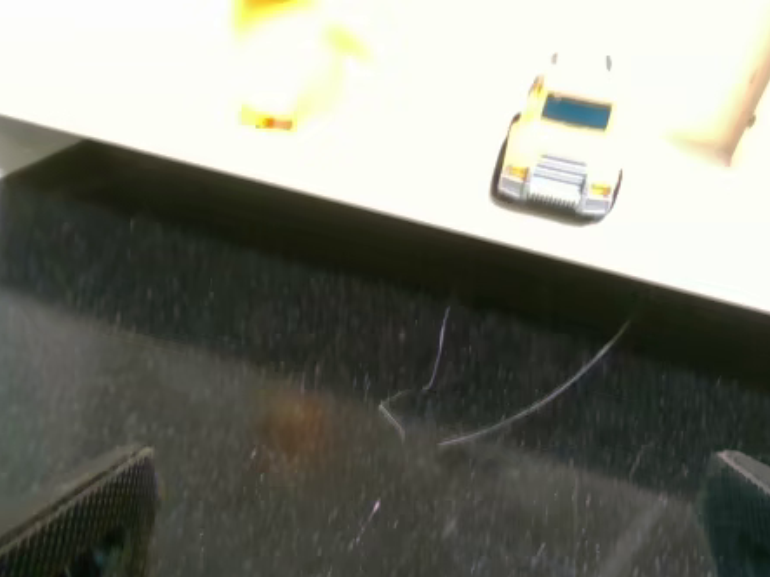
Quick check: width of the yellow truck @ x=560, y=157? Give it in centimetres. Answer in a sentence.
The width across the yellow truck @ x=560, y=157 works out to 4.9cm.

